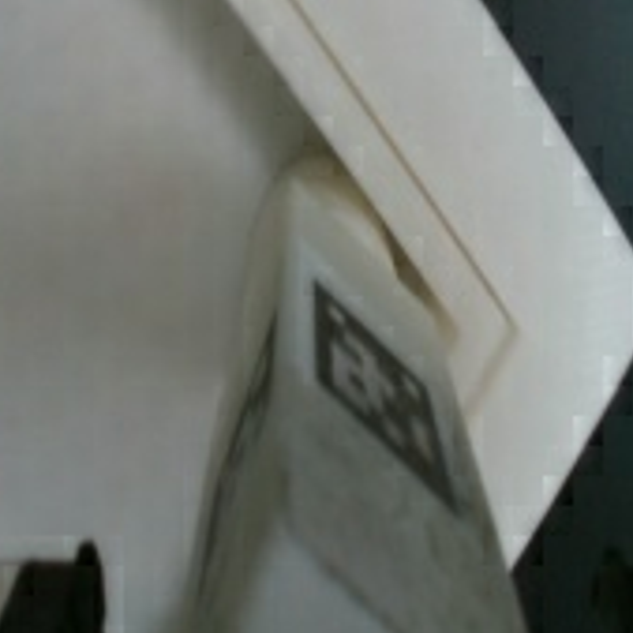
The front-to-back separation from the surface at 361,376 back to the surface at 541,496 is 5.4 cm.
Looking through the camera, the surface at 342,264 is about 9.1 cm away.
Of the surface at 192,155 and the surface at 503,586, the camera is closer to the surface at 503,586.
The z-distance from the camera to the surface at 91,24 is 12.9 cm.
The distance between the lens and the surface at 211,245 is 14.0 cm.
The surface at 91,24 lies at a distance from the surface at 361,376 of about 8.9 cm.
